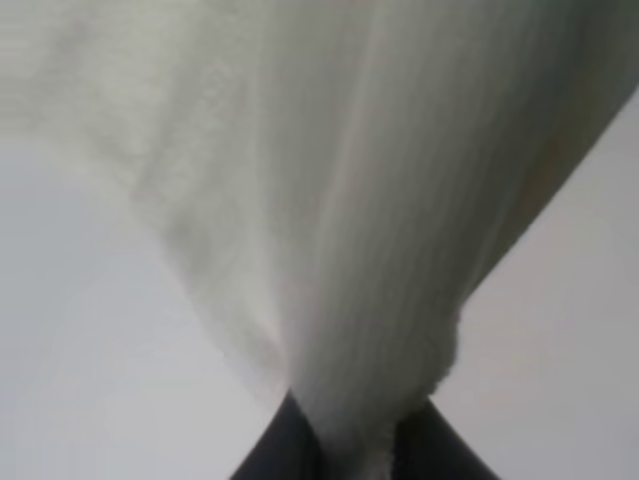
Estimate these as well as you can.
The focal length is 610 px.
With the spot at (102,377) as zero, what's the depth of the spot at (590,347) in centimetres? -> -4.6 cm
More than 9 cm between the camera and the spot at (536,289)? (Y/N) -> Y
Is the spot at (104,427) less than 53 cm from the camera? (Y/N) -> Y
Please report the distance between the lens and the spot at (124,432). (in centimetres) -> 29.3 cm
